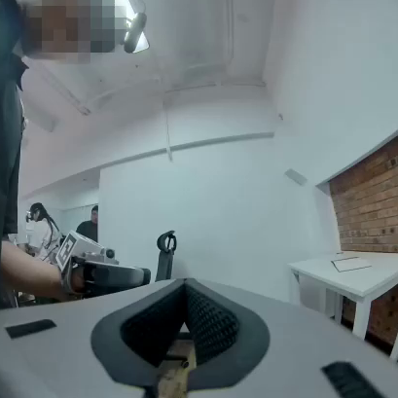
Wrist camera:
Of the spot at pixel <175, 224> and the spot at pixel <138, 155>, which is a longer way from the camera?
Answer:
the spot at pixel <138, 155>
Give the depth of the spot at pixel <88, 166> relative to the camera. Measure in feet.
Answer:
6.2 ft
Where along the depth axis is the spot at pixel <106, 158>, counting from the camera? Measure in feet.
Answer:
6.2 ft
i need the depth for the spot at pixel <179, 88>
Measure in feet.
Answer:
6.7 ft
Does the spot at pixel <297, 184> lie beyond 2.5 ft of the camera?
Answer:
yes
Judging from the image, how far is the spot at pixel <106, 158> from the spot at pixel <138, 155>? Measure in feet.
Answer:
1.8 ft
How far from the camera would you say the spot at pixel <75, 161> is? Measure in feet.
Answer:
6.5 ft
Could you work out the distance between the spot at pixel <88, 166> and the spot at pixel <75, 161>? Measure in feet.
Answer:
1.4 ft
